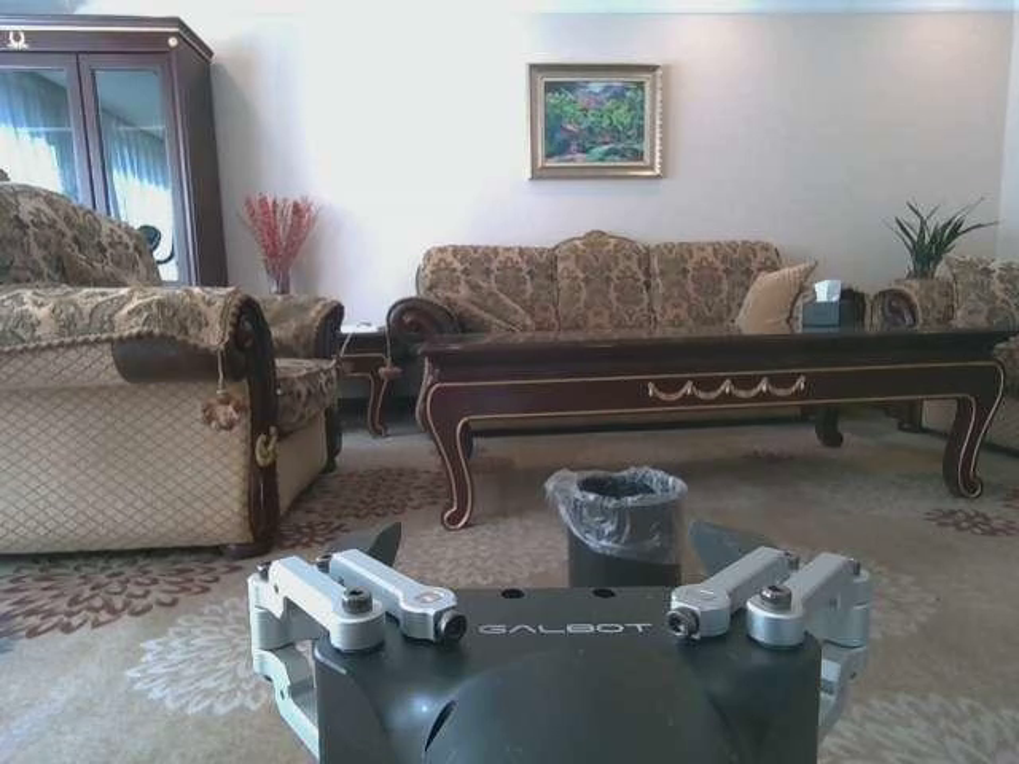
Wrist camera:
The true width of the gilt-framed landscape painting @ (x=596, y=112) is 0.78 meters.
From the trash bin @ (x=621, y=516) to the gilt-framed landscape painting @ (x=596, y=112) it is 3.24 meters.
